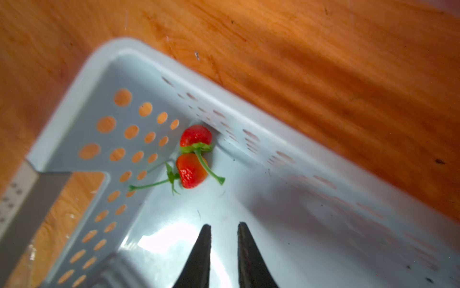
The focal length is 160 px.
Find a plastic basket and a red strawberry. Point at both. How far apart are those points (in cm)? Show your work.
Plastic basket: at (341, 231), depth: about 11.0 cm
Red strawberry: at (192, 172), depth: about 12.4 cm
Gap across the image: about 11.0 cm
Depth gap = 12.4 - 11.0 = 1.4 cm
Total distance = sqrt(gap across the image^2 + depth gap^2) = sqrt(11.0^2 + 1.4^2) = 11.1 cm
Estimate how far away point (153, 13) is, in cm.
17.9
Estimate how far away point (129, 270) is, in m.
0.139
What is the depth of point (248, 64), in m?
0.145
